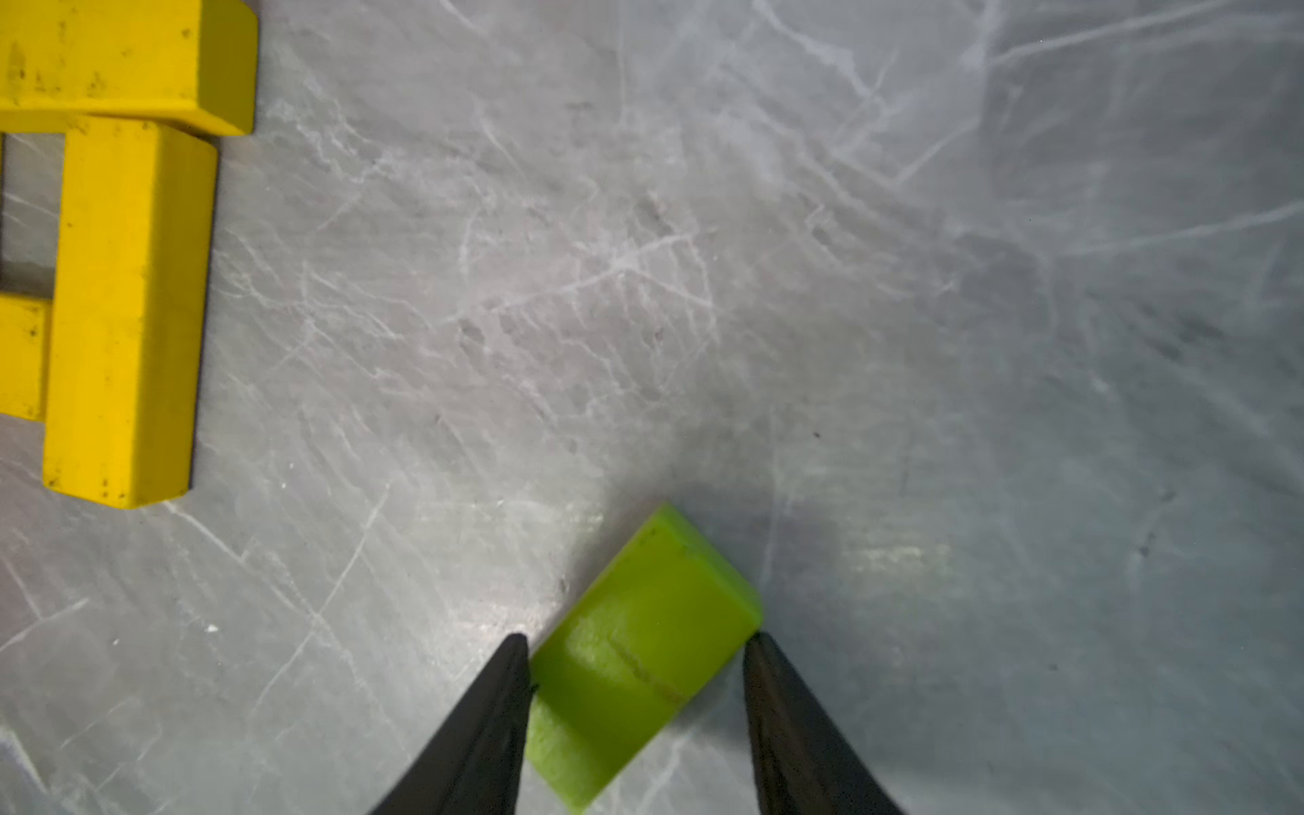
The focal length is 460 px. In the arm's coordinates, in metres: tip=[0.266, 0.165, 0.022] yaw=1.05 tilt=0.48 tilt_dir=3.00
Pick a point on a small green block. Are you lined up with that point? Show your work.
Small green block: pixel (634, 677)
Where the gripper would land: (641, 659)
Offset right in the image ≈ 0.000 m
Offset up in the image ≈ -0.001 m
Image right, in the arm's axes = (cos(yaw), sin(yaw)) = (cos(1.05), sin(1.05)) = (0.498, 0.867)
Image up, in the arm's axes = (-sin(yaw), cos(yaw)) = (-0.867, 0.498)
Move = offset right · image right + offset up · image up = 0.000 · (0.498, 0.867) + (-0.001) · (-0.867, 0.498) = (0.001, 0.000) m
Target = tip + move = (0.266, 0.165) + (0.001, 0.000) = (0.267, 0.165) m
Length of the move = √(0.001² + 0.000²) = 0.001 m
Lined up (within 0.02 m)? 0.001 < 0.02, so yes
